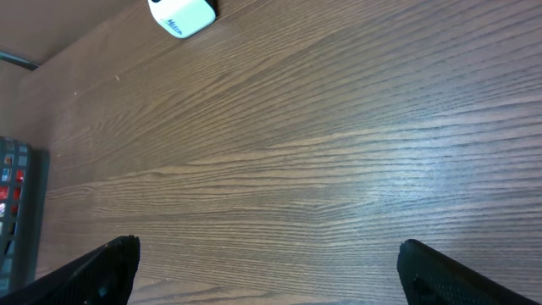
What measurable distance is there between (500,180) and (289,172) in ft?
0.617

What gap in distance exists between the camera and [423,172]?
0.803 ft

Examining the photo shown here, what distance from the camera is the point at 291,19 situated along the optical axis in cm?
35.1

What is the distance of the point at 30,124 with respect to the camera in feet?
2.476

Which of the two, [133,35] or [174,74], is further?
[133,35]

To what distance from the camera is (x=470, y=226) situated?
8.70 inches

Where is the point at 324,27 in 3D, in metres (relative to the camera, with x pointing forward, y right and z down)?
(0.324, 0.067, -0.146)

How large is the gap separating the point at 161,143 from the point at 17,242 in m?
0.442

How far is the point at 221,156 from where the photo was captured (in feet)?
1.219

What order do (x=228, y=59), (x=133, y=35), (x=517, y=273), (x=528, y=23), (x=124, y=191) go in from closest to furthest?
(x=517, y=273) → (x=528, y=23) → (x=228, y=59) → (x=124, y=191) → (x=133, y=35)

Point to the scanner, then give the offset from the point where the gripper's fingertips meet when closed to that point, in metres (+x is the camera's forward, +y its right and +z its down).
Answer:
(183,13), offset (0.313, -0.127, -0.240)

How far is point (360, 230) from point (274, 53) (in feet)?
0.773

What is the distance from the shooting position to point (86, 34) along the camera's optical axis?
668 mm

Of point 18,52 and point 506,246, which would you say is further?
point 18,52

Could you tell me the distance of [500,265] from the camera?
20.7 centimetres

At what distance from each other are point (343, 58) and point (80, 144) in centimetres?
57.1

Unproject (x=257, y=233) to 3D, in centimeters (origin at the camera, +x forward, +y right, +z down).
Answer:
(32.2, -1.2, 9.6)

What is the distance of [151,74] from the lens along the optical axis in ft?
1.613
